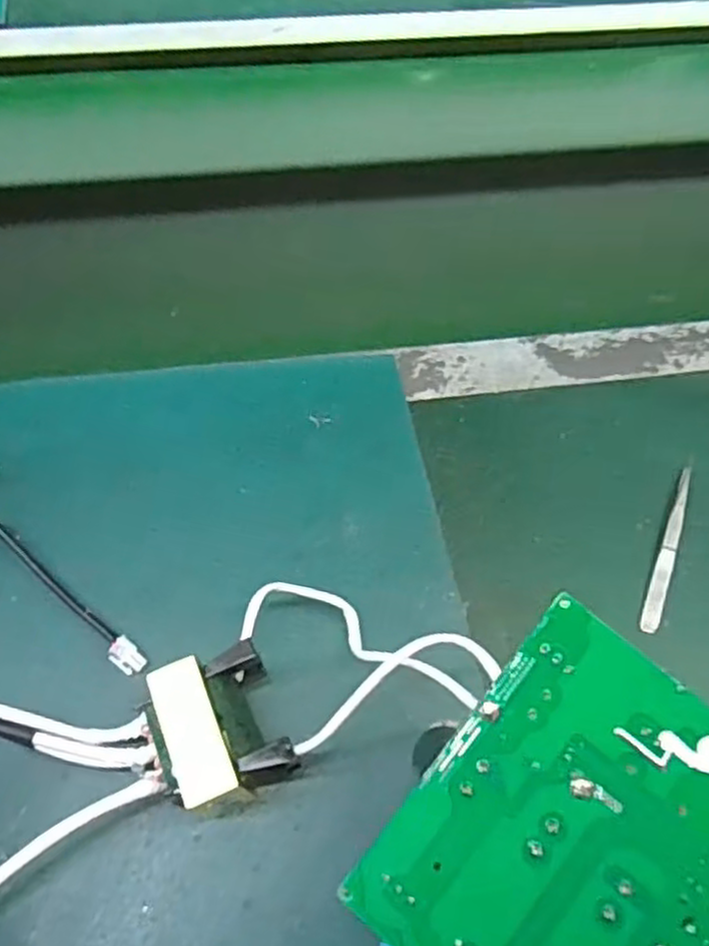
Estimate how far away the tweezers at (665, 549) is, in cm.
46.1
